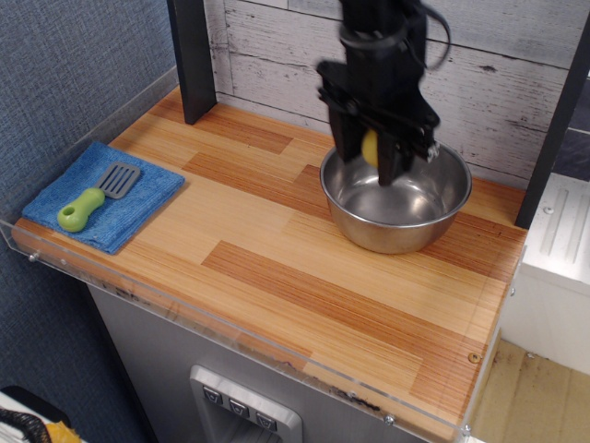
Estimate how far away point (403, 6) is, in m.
0.31
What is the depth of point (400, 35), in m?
0.32
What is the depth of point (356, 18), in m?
0.32
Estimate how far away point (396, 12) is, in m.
0.32
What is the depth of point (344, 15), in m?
0.32
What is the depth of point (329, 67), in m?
0.39
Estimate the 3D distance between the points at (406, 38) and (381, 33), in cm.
2.5
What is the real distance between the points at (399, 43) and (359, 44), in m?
0.02
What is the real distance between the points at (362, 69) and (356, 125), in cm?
6.7
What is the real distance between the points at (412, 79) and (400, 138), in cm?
4.0
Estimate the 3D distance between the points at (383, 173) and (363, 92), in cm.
6.0
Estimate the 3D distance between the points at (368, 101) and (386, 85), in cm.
1.6
